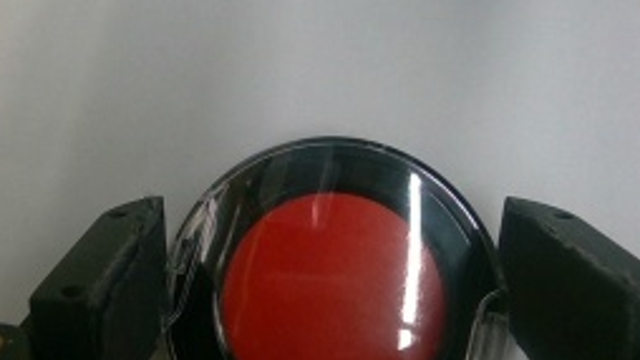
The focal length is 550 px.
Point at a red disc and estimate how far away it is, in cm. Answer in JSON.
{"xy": [331, 293], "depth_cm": 9.6}
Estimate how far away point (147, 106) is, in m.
0.11
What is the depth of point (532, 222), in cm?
8.2
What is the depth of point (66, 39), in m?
0.12
